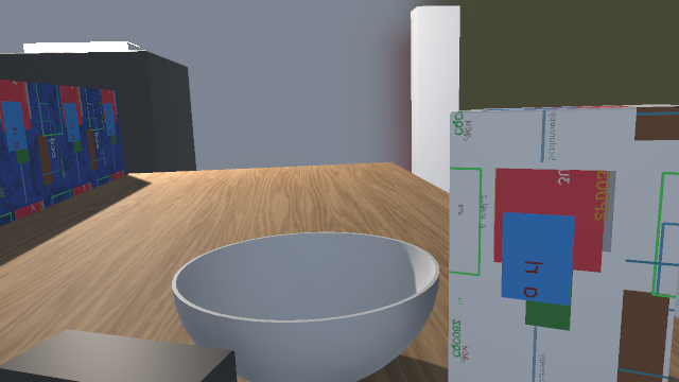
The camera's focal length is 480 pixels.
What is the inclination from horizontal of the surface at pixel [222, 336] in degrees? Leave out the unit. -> 79
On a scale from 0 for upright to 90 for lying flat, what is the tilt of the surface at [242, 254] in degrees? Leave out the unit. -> 7
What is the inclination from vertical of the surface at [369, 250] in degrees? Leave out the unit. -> 11
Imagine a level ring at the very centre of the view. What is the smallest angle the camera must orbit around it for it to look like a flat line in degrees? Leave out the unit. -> 10
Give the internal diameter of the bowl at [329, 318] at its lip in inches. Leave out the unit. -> 6.7
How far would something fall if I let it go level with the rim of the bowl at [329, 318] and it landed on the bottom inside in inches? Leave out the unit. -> 2.7
